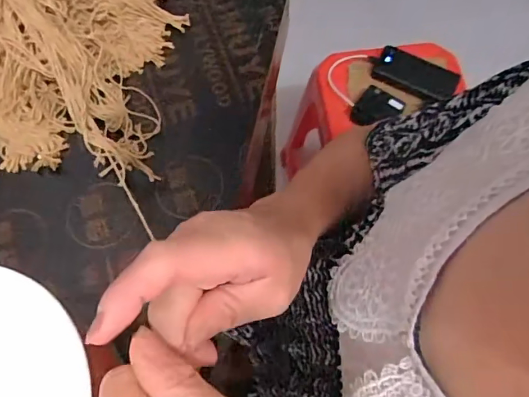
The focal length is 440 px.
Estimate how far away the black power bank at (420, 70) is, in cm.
83.5
